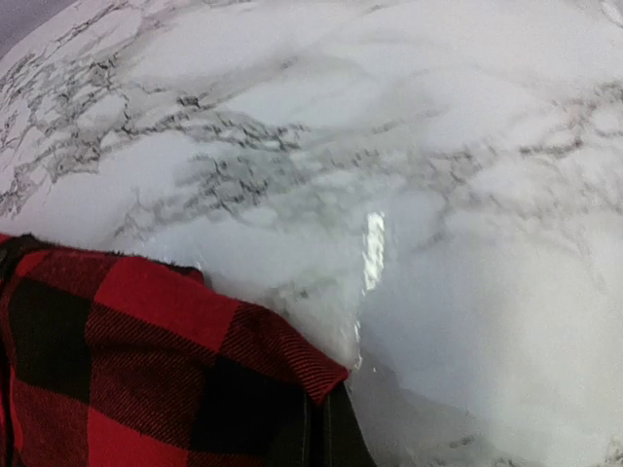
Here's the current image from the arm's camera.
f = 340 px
I need the actual distance from the spot at (x=568, y=263) to the spot at (x=552, y=331), not the on-screen one.
23 mm
what's the real distance the spot at (x=120, y=399) to the spot at (x=383, y=279)
90 mm
What's the distance to the spot at (x=120, y=399) from the camera position?
81 mm
